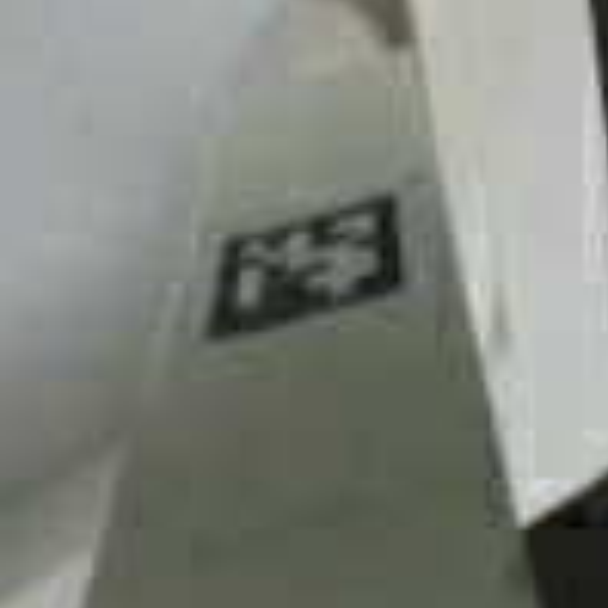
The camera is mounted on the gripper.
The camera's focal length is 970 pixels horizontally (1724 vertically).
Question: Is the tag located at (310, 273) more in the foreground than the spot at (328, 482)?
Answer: no

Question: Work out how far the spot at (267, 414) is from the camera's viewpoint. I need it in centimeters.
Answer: around 8.6 centimeters

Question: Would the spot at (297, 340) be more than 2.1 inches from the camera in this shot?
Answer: yes

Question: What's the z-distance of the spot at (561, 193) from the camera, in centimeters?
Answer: around 16.8 centimeters

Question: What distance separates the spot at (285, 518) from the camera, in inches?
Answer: around 3.0 inches

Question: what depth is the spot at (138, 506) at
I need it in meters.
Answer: around 0.081 meters

